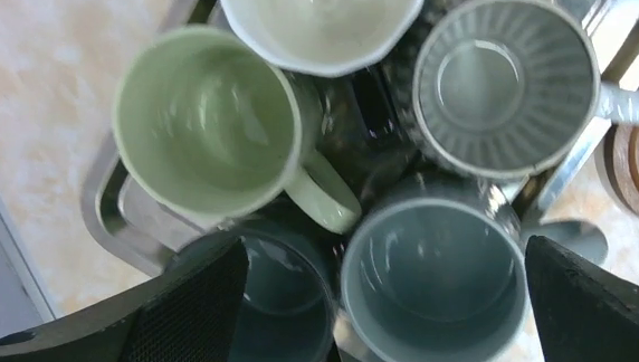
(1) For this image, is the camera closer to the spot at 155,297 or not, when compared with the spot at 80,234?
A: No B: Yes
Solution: B
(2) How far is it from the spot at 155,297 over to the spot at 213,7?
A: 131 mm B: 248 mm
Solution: B
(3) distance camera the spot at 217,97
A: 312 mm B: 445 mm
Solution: A
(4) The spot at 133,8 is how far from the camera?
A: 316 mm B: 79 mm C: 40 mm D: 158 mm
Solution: A
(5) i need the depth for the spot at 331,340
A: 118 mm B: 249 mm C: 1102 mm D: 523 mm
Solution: B
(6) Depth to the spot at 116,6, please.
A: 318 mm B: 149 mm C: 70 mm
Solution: A
